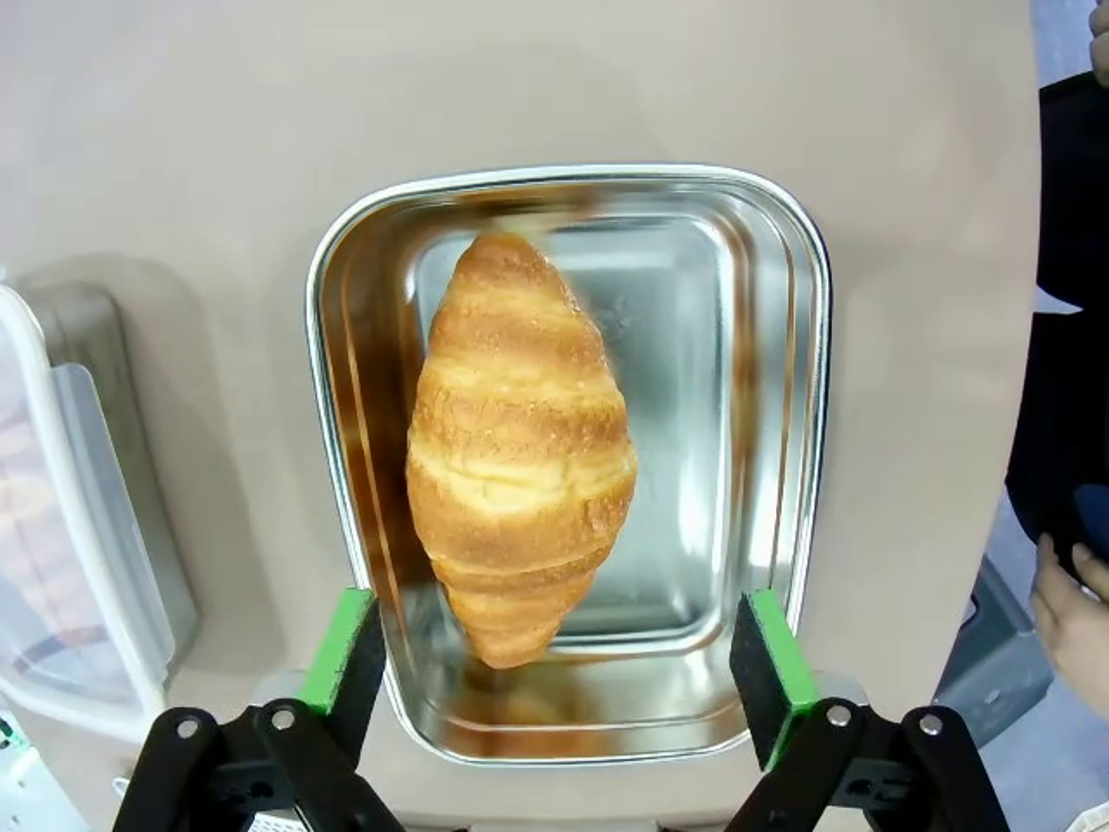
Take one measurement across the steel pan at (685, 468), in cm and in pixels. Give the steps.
True span: about 12.8 cm
Opposite edges: (332, 479), (820, 450)
Apparent span = sqrt((820 - 332)^2 + (479 - 450)^2) = 489 px
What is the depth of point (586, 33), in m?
0.166
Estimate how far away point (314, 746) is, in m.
0.084
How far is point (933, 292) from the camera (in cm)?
18.9
